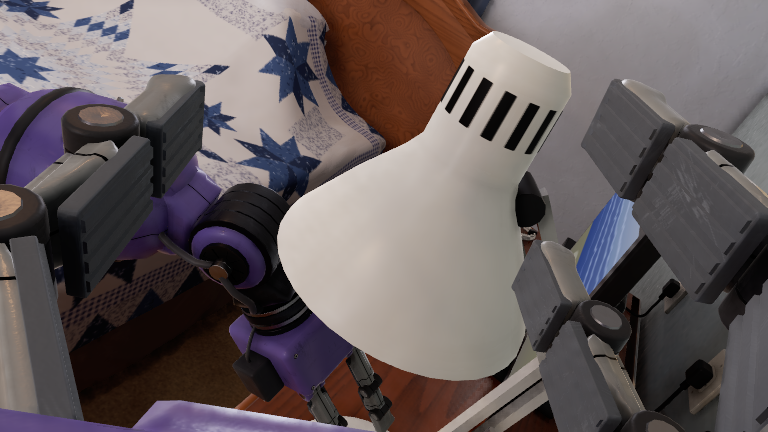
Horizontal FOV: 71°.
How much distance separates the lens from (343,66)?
2139mm

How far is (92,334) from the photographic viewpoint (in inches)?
44.12

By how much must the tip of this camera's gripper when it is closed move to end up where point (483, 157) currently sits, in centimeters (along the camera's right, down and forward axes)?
(5.4, -2.0, 14.6)

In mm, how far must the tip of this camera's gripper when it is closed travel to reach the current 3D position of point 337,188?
193

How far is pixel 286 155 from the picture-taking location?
5.177ft

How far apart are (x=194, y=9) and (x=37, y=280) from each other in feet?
6.373

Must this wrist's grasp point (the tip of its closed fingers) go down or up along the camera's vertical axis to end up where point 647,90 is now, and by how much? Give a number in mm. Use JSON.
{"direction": "up", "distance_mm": 20}

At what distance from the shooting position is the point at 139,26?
171.5cm

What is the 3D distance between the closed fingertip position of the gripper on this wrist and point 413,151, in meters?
0.173

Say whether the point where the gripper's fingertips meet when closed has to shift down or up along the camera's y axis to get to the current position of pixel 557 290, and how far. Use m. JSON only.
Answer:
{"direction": "down", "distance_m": 0.032}

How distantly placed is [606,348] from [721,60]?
6.305 ft

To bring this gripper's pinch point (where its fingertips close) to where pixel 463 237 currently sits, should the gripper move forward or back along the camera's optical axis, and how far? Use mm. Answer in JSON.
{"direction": "forward", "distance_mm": 152}

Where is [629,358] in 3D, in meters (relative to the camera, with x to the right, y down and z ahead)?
(0.523, 0.304, 1.142)

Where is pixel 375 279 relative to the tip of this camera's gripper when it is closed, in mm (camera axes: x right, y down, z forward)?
(-5, 47, 149)

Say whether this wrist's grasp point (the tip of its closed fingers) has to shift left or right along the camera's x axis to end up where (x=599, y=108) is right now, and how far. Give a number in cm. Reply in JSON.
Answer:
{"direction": "right", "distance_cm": 5.7}

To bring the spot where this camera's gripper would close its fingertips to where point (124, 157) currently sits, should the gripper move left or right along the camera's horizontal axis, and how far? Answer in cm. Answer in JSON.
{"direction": "left", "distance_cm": 5.2}

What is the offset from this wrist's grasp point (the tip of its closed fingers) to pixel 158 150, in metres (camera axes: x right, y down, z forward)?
(-0.052, -0.003, -0.024)

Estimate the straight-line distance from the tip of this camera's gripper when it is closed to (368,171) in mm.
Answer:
184

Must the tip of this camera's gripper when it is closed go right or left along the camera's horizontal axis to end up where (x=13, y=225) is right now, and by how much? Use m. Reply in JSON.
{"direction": "left", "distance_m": 0.057}

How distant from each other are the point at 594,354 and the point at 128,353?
1.391 metres
